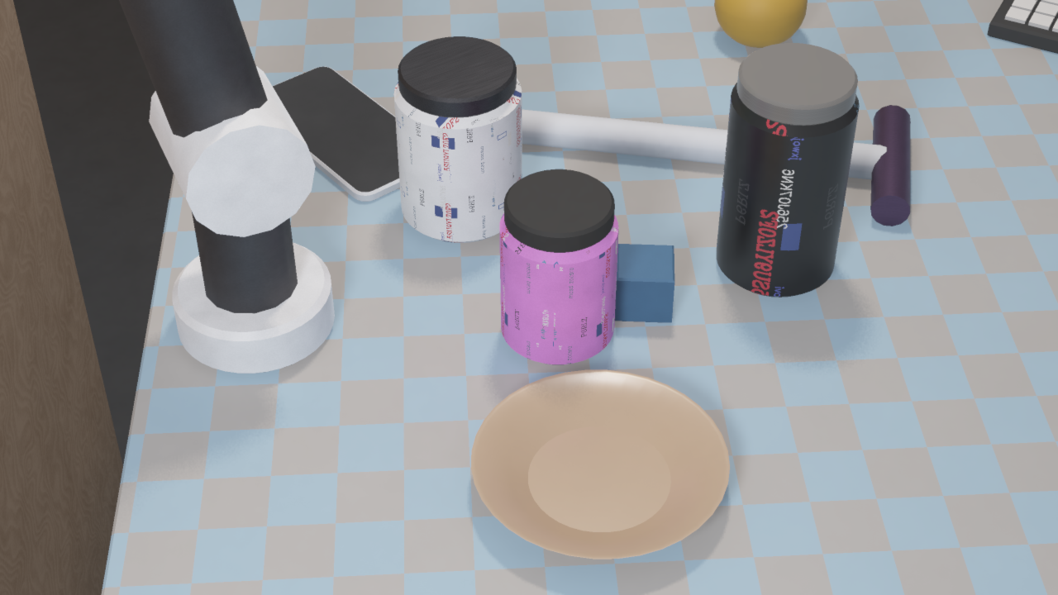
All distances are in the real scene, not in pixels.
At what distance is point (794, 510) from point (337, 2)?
64.0 centimetres

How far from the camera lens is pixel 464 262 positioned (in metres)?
1.118

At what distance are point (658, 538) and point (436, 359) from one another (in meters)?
0.208

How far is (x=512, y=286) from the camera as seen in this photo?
100.8 cm

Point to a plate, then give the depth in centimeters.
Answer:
(600, 464), 97.2 centimeters

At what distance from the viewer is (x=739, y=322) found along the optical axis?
1071 millimetres

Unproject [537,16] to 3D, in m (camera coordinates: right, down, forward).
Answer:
(0.007, -0.230, 1.354)

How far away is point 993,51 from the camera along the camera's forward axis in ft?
4.310

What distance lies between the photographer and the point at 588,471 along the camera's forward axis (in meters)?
0.967

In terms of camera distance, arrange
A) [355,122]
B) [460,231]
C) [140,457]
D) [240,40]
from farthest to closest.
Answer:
1. [355,122]
2. [460,231]
3. [140,457]
4. [240,40]

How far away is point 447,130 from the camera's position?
1.064m

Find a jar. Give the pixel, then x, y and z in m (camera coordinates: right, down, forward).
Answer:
(558, 266), at (0.017, -0.018, 0.981)

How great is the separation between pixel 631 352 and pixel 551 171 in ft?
0.421

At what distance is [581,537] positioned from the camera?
92.3 cm

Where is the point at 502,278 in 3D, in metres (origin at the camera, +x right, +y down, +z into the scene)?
(-0.017, -0.011, 1.021)

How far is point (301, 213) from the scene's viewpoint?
3.799 ft

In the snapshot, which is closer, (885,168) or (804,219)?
(804,219)

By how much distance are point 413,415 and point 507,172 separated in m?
0.191

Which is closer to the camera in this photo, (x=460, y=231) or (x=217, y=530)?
(x=217, y=530)
